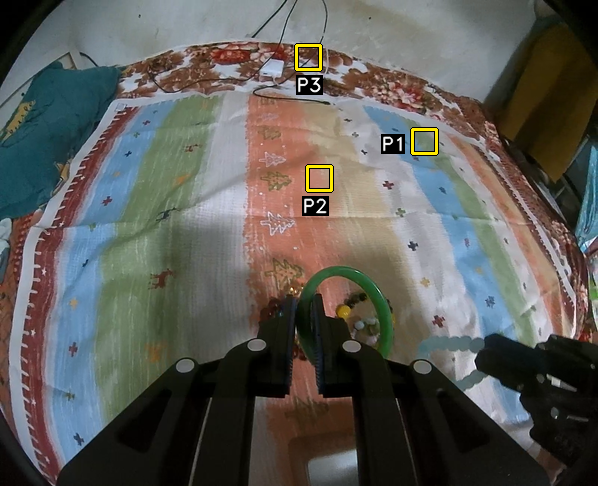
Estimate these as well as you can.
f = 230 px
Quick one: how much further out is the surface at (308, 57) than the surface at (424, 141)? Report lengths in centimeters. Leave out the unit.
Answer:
9.1
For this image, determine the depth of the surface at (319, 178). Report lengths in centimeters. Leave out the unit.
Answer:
34.1
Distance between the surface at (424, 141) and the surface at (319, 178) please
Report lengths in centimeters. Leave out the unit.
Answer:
40.4
